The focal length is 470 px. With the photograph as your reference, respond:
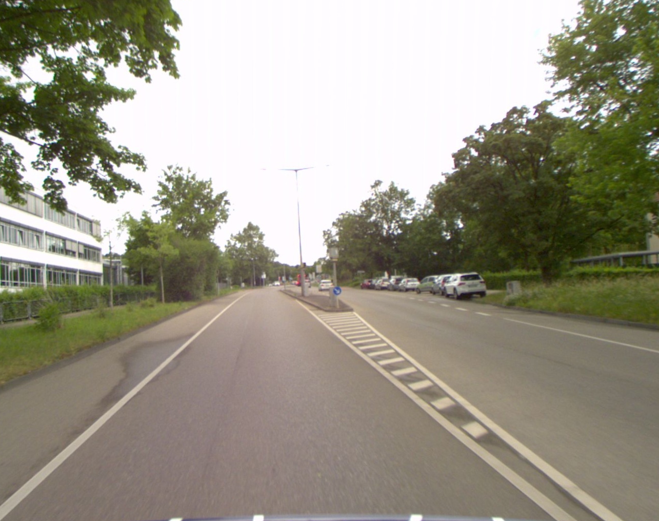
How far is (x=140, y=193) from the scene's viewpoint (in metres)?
12.2

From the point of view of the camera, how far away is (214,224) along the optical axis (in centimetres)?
4194

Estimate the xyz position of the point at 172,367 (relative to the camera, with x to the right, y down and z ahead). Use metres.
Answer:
(-3.20, 2.14, 8.89)

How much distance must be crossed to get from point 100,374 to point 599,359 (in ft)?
31.4

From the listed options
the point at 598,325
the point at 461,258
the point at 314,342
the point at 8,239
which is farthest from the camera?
the point at 461,258

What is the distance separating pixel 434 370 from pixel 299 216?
3390 cm

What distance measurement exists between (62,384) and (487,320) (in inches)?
582

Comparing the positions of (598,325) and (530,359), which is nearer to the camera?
(530,359)

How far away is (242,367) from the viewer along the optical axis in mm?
8875

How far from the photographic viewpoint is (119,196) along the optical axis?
499 inches

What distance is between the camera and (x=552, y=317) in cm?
1866

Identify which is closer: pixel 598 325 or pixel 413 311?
pixel 598 325

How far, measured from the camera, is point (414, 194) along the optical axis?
74.0m

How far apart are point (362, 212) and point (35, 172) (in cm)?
6021

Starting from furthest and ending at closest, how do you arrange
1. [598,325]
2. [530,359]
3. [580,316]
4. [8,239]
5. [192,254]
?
[8,239], [192,254], [580,316], [598,325], [530,359]

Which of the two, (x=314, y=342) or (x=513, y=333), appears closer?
(x=314, y=342)

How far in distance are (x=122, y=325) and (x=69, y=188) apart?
205 inches

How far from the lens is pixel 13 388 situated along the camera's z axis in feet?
21.9

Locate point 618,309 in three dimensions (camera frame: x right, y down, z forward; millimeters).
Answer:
(8586, 1523, 15735)

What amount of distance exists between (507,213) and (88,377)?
24933 mm

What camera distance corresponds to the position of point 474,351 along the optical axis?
35.7ft

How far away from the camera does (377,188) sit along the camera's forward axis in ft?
241

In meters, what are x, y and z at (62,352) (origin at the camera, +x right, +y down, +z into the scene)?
(-5.63, 1.92, 8.96)
